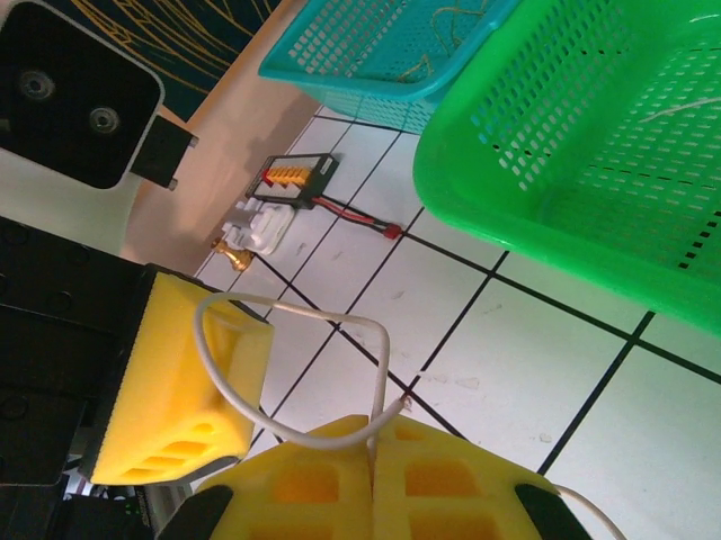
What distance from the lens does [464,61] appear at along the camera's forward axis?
27.3 centimetres

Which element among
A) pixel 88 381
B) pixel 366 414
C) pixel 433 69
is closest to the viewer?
pixel 88 381

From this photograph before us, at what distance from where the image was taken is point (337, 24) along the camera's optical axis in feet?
1.81

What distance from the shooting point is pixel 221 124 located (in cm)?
63.8

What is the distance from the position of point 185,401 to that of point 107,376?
2.15 inches

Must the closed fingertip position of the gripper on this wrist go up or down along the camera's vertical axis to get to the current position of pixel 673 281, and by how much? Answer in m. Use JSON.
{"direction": "up", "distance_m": 0.032}

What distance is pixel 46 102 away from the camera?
0.13 m

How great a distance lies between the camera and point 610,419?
0.732 ft

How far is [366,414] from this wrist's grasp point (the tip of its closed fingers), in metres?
0.24

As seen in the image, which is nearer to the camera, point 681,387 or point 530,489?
point 530,489

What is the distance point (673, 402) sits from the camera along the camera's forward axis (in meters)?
0.21

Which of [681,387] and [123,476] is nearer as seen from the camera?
[123,476]

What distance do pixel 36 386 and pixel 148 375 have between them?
4.4 cm

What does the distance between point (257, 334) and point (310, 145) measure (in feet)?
1.71

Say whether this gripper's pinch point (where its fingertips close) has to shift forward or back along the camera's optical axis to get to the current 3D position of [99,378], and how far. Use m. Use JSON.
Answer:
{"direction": "forward", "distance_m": 0.040}

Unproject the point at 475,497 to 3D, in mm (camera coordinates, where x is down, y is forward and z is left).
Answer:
(31, 61, -16)

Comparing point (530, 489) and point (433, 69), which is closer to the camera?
point (530, 489)

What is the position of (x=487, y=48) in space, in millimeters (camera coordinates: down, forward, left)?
(-138, 270, -78)

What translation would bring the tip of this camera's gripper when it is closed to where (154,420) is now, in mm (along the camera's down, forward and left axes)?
(-3, 4, 47)

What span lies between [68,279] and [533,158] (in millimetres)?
277

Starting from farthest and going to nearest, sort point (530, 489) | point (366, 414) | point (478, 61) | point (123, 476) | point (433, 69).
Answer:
point (433, 69), point (366, 414), point (478, 61), point (123, 476), point (530, 489)

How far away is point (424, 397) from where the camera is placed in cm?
29.7

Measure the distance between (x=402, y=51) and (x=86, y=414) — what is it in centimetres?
53.9

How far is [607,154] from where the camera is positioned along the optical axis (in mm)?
293

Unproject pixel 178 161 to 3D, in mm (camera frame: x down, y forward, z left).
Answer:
(-41, 159, 65)

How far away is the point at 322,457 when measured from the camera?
73 millimetres

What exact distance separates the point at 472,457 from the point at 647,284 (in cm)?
11.4
